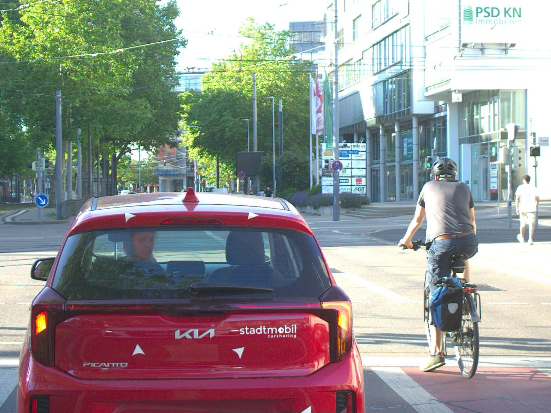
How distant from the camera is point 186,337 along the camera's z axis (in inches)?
202

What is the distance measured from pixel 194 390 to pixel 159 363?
19 centimetres

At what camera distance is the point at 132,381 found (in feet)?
16.8

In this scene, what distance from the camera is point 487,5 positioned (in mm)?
66142

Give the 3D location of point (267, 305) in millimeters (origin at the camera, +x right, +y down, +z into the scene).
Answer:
(-36, 435, 5247)

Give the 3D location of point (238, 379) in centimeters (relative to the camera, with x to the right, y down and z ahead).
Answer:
(-16, 75, 515)

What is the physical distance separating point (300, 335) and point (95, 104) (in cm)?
6062

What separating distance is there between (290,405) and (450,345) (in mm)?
4871

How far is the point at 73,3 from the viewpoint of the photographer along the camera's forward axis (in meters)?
61.9

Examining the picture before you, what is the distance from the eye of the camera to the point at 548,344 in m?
11.9

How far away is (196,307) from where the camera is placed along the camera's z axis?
5.15 meters

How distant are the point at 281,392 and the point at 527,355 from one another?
6.47m

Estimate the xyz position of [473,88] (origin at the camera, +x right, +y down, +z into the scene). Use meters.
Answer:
(11.17, -6.62, 66.64)

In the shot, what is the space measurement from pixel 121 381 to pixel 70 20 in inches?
2305

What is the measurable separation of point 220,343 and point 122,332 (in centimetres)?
43

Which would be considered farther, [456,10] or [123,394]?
[456,10]

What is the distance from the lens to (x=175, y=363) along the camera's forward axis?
5.11 m

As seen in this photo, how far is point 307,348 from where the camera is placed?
5129 mm

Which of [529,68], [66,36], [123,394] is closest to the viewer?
[123,394]

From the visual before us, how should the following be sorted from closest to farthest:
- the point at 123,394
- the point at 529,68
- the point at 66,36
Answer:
the point at 123,394
the point at 66,36
the point at 529,68

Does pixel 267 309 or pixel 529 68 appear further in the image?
pixel 529 68

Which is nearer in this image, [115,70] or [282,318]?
[282,318]

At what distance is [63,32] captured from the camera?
6410 cm
